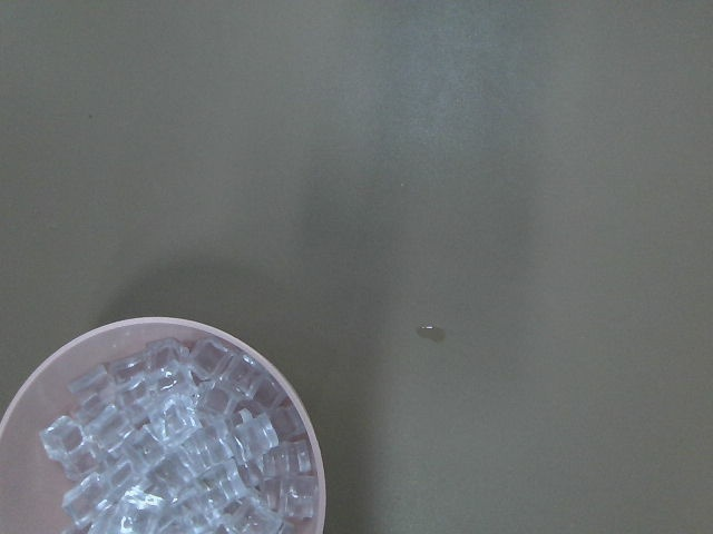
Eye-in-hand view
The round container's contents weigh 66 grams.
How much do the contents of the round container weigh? They weigh 66 grams.
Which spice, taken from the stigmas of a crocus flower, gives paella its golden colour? Saffron
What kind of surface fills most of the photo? It is a plain, smooth, grey-brown surface, like a tabletop.
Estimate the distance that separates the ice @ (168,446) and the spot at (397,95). 304 millimeters
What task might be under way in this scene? It may involve scooping or moving the clear cubes from their container, though no action is visible yet.
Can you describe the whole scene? A round, pale pink container full of clear, ice-like cubes sits at the lower left, partly cut off by the edge of the photo. The rest of the view is a mostly bare grey-brown surface with soft shadows and reflections. A small wet-looking spot lies to the right of the container.
